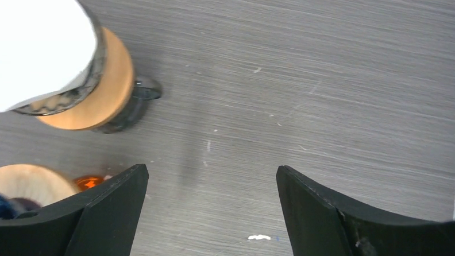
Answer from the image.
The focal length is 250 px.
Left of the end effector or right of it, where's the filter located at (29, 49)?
Left.

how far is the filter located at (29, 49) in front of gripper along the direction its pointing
Approx. 4 in.

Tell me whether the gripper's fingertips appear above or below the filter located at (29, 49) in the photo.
Below.

